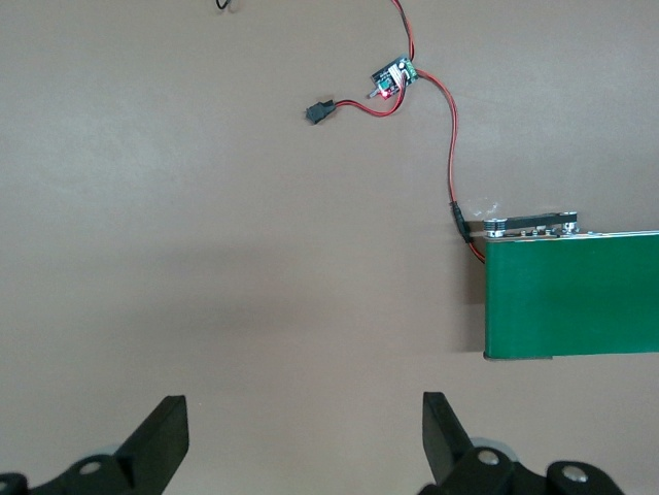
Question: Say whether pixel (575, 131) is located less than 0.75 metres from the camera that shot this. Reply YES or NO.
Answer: YES

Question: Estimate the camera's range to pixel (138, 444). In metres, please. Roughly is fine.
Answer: Approx. 0.11 metres

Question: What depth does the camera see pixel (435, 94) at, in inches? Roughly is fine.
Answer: Approx. 20 inches

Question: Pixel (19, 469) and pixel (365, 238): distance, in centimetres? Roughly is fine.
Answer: Approx. 69 centimetres

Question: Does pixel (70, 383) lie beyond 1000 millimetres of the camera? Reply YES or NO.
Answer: NO

